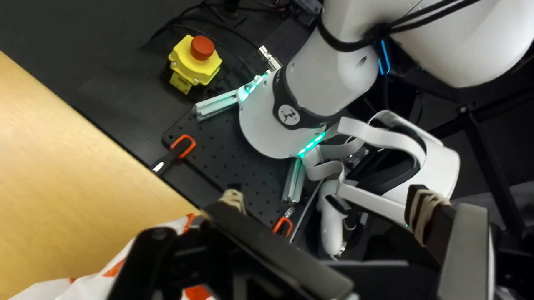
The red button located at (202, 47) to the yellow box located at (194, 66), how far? 34 millimetres
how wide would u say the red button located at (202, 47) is 37 millimetres
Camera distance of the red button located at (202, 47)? 500 millimetres
